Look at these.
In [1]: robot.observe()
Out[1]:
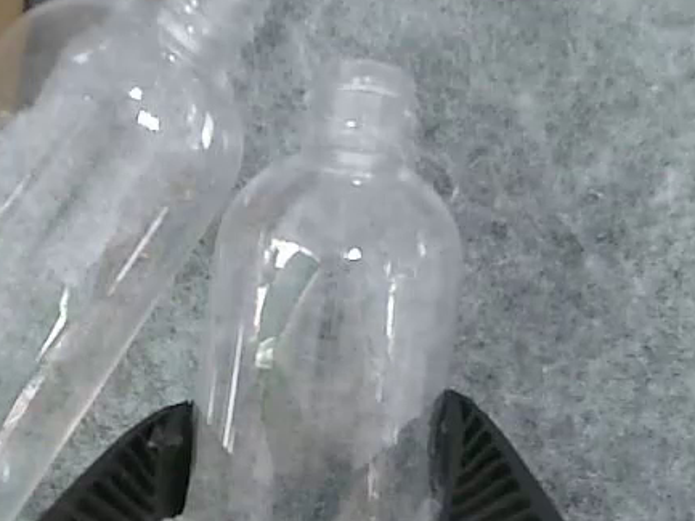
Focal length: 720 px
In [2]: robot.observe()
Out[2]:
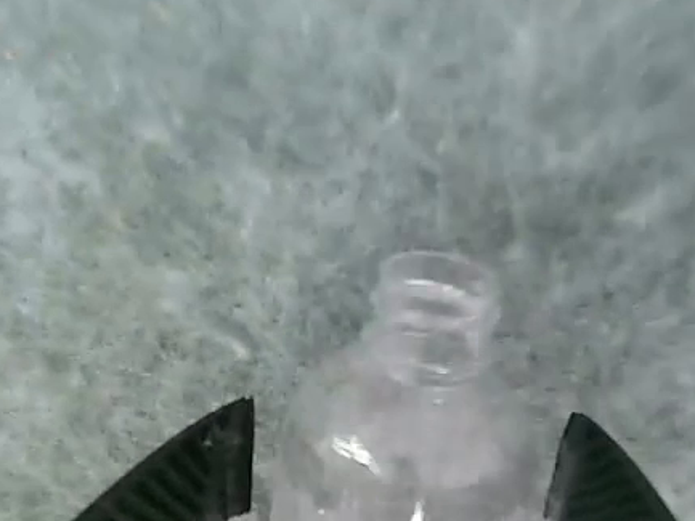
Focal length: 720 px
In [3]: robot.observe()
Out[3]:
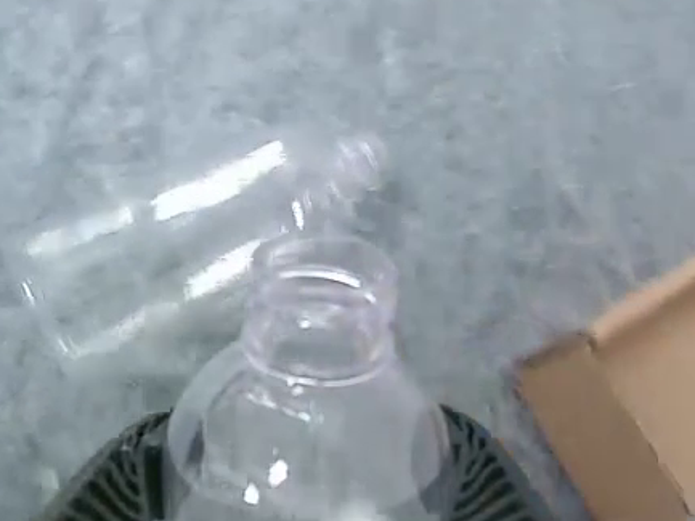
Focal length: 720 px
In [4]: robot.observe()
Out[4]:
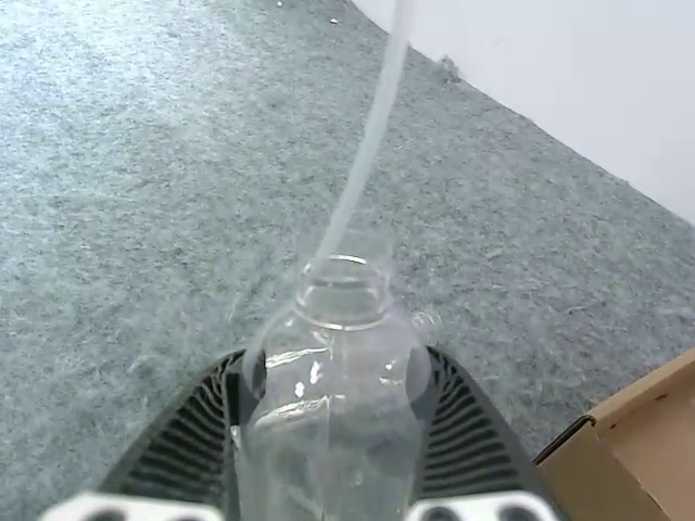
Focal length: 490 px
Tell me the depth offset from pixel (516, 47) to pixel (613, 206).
-8.4 cm
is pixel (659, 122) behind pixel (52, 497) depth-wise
Yes
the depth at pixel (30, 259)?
25.0 cm
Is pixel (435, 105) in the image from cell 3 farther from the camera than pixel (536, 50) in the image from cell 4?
No
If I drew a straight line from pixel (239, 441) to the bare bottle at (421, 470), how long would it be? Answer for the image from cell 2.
3.7 cm
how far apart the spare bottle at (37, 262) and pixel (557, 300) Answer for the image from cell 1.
9.9 cm
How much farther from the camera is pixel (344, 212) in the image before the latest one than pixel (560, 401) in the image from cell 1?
9.7 cm
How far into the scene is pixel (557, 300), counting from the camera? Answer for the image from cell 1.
14.5 cm
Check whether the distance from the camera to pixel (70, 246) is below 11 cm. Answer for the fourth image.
No
